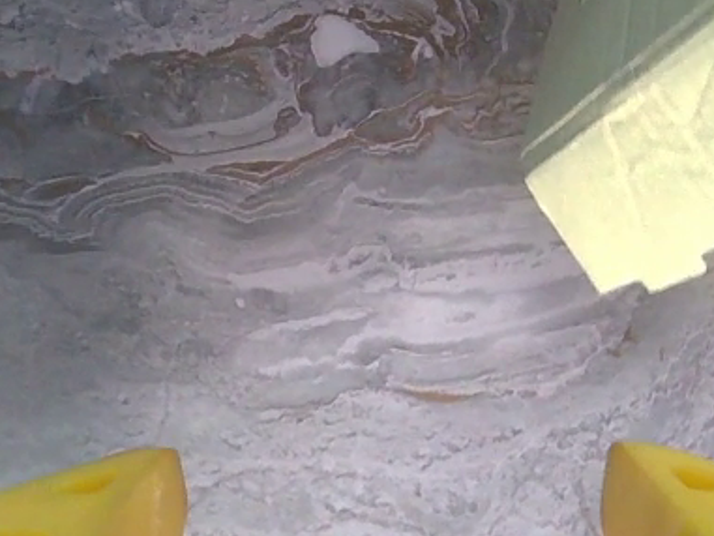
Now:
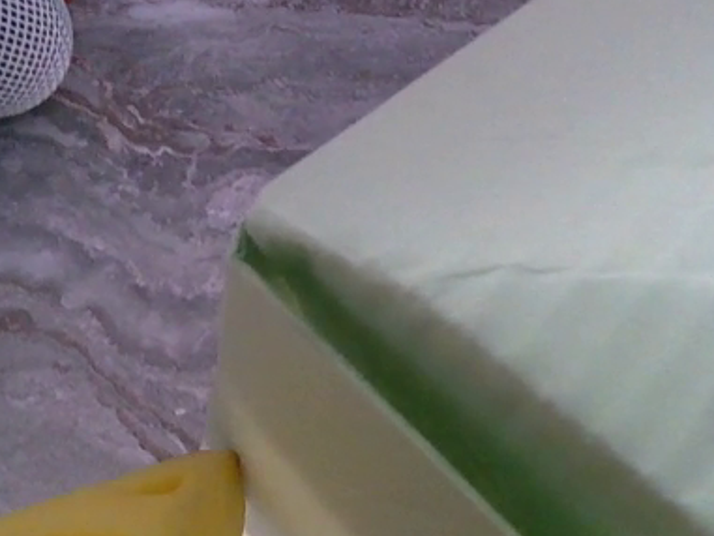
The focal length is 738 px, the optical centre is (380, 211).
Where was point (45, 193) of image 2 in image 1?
out of view
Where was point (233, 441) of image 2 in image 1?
moved
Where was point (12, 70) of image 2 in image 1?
out of view
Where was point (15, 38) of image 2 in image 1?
out of view
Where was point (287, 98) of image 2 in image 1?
out of view
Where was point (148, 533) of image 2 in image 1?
on the gripper
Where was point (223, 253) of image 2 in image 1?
out of view
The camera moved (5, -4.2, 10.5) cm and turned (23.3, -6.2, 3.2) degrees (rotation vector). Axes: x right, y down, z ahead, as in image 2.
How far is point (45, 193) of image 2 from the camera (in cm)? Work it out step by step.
Same point in image 1: out of view, so can't triangulate
Depth: about 20.8 cm
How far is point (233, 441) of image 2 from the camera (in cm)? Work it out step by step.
Same point in image 1: it moved, so can't triangulate
Depth: about 8.9 cm
